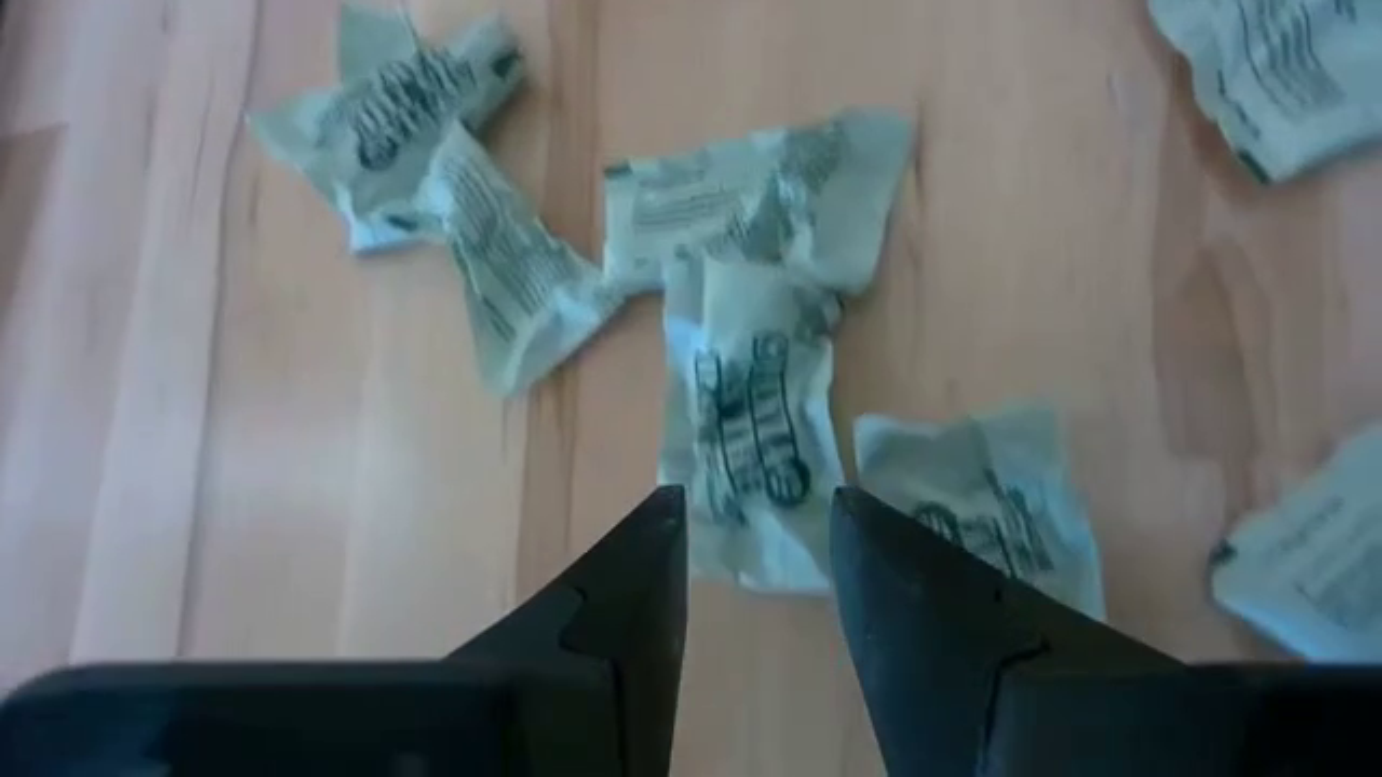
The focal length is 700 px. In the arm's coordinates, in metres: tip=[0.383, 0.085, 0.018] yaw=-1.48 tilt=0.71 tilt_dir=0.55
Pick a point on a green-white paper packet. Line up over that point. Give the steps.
Green-white paper packet: pixel (1283, 55)
Going straight down, the gripper lands at: (765, 517)
Gap right in the image: about 0.080 m
Gap up in the image: about 0.062 m
Image right, in the arm's axes = (cos(yaw), sin(yaw)) = (cos(-1.48), sin(-1.48)) = (0.091, -0.996)
Image up, in the arm's axes = (-sin(yaw), cos(yaw)) = (0.996, 0.091)
Move = gap right * image right + gap up * image up = 0.080 * (0.091, -0.996) + 0.062 * (0.996, 0.091) = (0.069, -0.074) m
Goal = tip + move = (0.383, 0.085) + (0.069, -0.074) = (0.452, 0.011) m
Length of the move = sqrt(0.069^2 + (-0.074)^2) = 0.101 m
Lined up before moving (within 0.02 m)? 0.101 >= 0.02, so no
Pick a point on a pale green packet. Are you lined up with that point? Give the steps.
Pale green packet: pixel (774, 197)
Going straight down, the gripper lands at: (765, 517)
Gap right in the image: about 0.005 m
Gap up in the image: about 0.053 m
Image right, in the arm's axes = (cos(yaw), sin(yaw)) = (cos(-1.48), sin(-1.48)) = (0.091, -0.996)
Image up, in the arm's axes = (-sin(yaw), cos(yaw)) = (0.996, 0.091)
Move = gap right * image right + gap up * image up = 0.005 * (0.091, -0.996) + 0.053 * (0.996, 0.091) = (0.053, 0.000) m
Goal = tip + move = (0.383, 0.085) + (0.053, 0.000) = (0.436, 0.085) m
Length of the move = sqrt(0.053^2 + 0.000^2) = 0.053 m
Lined up (within 0.02 m)? 0.053 >= 0.02, so no
